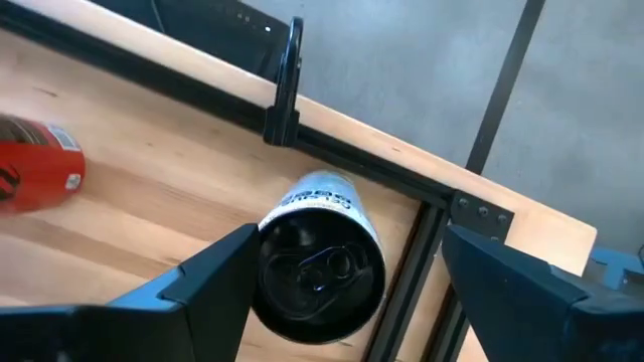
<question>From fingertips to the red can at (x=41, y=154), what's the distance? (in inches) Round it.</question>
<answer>8 inches</answer>
